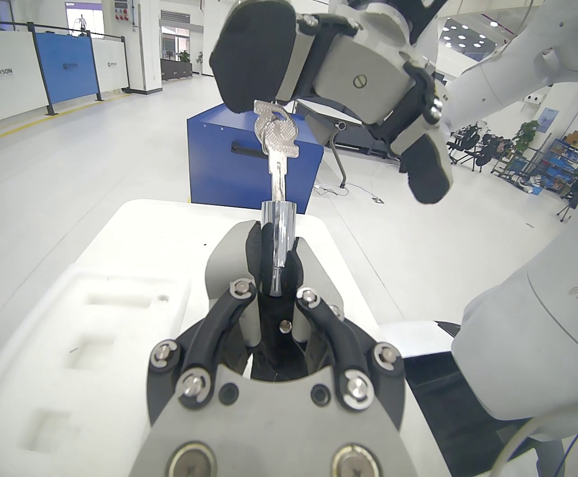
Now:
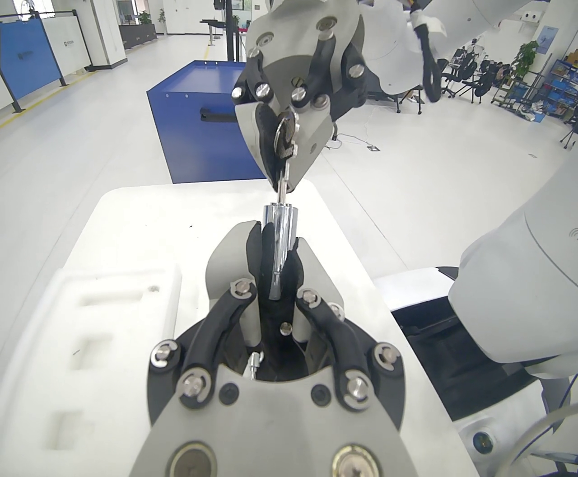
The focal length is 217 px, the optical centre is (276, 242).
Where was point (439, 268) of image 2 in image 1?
[438, 322]
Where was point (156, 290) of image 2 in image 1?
[165, 300]
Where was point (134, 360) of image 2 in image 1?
[135, 365]
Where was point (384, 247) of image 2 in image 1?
[382, 296]
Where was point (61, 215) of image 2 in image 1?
[71, 217]
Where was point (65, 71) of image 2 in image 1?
[103, 88]
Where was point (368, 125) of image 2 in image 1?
[374, 179]
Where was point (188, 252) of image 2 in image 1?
[200, 268]
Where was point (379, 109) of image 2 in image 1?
[385, 166]
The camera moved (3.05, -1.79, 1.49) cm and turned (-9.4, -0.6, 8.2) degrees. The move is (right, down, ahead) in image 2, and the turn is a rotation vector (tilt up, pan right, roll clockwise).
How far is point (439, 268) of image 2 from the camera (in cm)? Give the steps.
Match in image 1: (438, 322)
Lens distortion: too large to triangulate
Estimated depth ≈ 83.9 cm
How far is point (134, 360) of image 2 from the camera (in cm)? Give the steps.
Match in image 1: (135, 365)
Lens distortion: too large to triangulate
Estimated depth ≈ 27.5 cm
